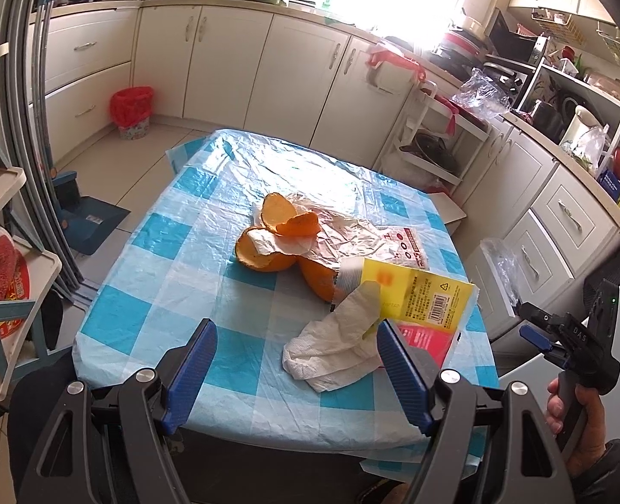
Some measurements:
Query: camera to point [197, 296] distance pls
In centimetres, please. Digits only.
Result: 23.6
Query: Let me check the distance from point [270, 235] to point [308, 427]. In centimetres, please. Digits only.
Result: 18.0
Query: Point [270, 235] vs point [308, 427]: is the first one nearer the camera?
Result: no
Query: From this vantage point, how far off is point [292, 392] in centimetres? Digits only.
Result: 20.4
